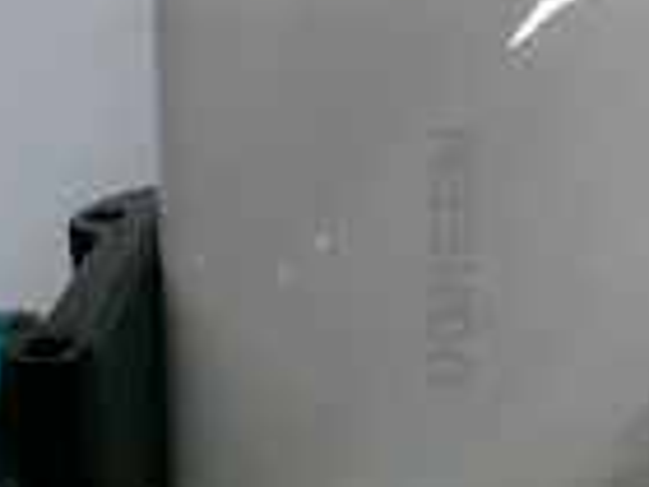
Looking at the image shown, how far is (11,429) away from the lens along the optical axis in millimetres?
77

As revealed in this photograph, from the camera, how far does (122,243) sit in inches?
3.78

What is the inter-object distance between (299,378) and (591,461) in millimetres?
28

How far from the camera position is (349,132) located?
0.089m

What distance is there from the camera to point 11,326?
8.9 cm

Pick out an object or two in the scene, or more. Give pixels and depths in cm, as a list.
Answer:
- white UGREEN charger (442, 243): 9.0 cm

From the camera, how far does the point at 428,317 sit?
91 millimetres

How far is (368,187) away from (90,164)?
205 millimetres

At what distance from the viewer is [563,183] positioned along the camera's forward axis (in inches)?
3.52

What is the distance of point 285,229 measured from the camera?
0.298 ft

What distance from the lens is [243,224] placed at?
9.1 centimetres

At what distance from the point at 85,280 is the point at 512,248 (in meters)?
0.038

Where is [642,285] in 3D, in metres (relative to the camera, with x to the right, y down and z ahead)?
(0.029, 0.004, 0.090)

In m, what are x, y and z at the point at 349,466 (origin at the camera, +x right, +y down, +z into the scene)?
(0.002, 0.021, 0.093)

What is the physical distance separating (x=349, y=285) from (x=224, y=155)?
1.6 centimetres
